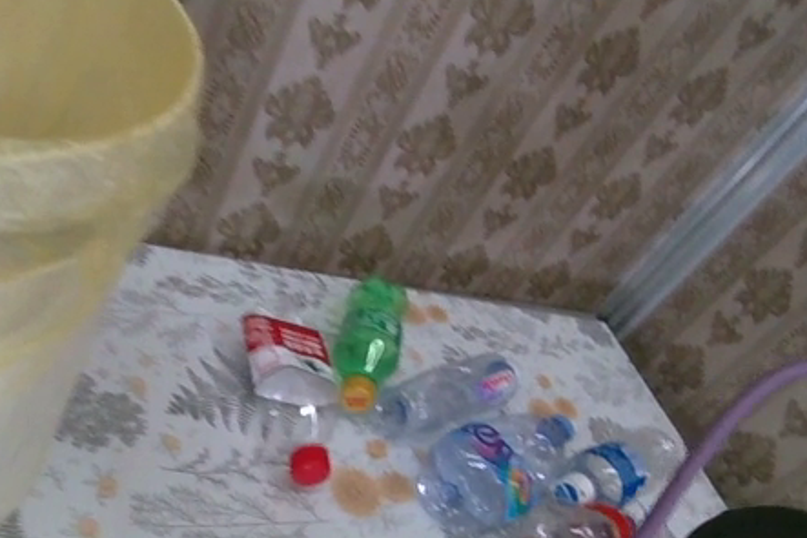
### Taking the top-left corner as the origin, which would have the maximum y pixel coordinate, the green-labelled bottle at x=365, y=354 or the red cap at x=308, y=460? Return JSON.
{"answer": "the red cap"}

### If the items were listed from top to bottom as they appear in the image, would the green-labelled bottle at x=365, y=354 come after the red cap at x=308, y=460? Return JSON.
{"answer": "no"}

